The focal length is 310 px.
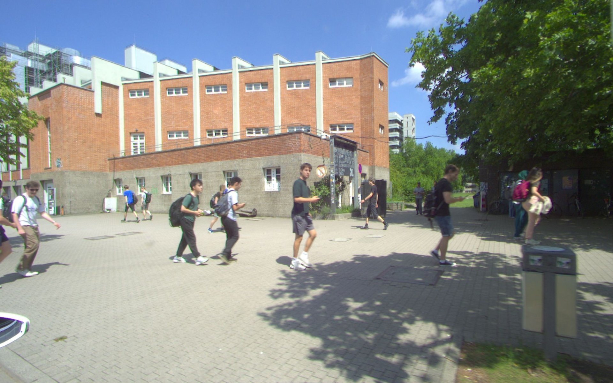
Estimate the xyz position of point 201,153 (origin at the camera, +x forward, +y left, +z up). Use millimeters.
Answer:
(19116, 6424, 2575)

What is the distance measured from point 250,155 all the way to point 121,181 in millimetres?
13290

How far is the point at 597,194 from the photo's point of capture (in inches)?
596

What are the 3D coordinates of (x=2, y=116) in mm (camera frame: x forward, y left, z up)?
(8279, 8045, 2061)

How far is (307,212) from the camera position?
5.78 metres

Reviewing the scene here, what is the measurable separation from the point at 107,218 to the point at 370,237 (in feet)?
50.5

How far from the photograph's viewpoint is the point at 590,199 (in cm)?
1528

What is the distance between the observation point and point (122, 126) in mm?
25476

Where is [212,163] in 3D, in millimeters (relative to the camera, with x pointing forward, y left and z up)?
(18663, 5643, 1960)

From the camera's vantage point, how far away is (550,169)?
16.0m

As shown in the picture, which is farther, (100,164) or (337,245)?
(100,164)

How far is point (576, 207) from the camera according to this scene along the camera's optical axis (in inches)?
570

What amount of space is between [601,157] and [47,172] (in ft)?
115

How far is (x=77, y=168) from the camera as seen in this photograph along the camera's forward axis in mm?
22902

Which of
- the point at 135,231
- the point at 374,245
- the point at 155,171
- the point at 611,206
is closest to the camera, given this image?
the point at 374,245

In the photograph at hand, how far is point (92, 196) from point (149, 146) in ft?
18.0

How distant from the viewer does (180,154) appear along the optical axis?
66.2ft

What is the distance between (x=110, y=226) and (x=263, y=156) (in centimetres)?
768

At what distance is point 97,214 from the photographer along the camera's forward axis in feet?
69.5

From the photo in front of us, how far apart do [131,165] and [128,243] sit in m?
16.2

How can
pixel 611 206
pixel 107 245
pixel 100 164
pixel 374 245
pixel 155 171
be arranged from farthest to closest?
pixel 100 164 > pixel 155 171 > pixel 611 206 > pixel 107 245 > pixel 374 245

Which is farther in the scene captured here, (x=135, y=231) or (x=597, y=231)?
(x=135, y=231)
